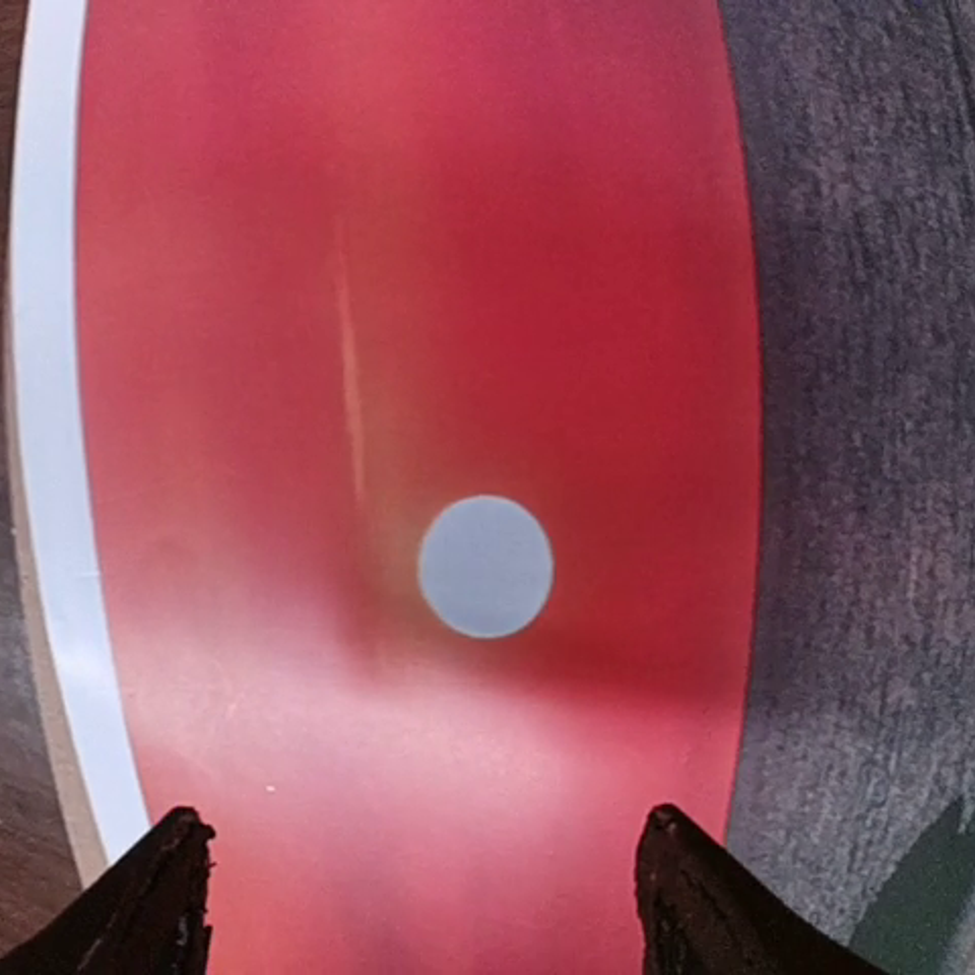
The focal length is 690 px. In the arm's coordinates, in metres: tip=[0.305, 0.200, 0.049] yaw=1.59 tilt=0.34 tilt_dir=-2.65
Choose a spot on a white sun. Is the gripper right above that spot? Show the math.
White sun: pixel (482, 563)
Spot straight below the gripper: (453, 741)
Error right in the image ≈ 0.006 m
Error up in the image ≈ 0.036 m
Image right, in the arm's axes = (cos(yaw), sin(yaw)) = (cos(1.59), sin(1.59)) = (-0.019, 1.000)
Image up, in the arm's axes = (-sin(yaw), cos(yaw)) = (-1.000, -0.019)
Move = error right × image right + error up × image up = 0.006 × (-0.019, 1.000) + 0.036 × (-1.000, -0.019) = (-0.036, 0.005) m
Goal = tip + move = (0.305, 0.200) + (-0.036, 0.005) = (0.269, 0.205) m
Length of the move = √((-0.036)² + 0.005²) = 0.036 m
Lined up (within 0.02 m)? 0.036 ≥ 0.02, so no
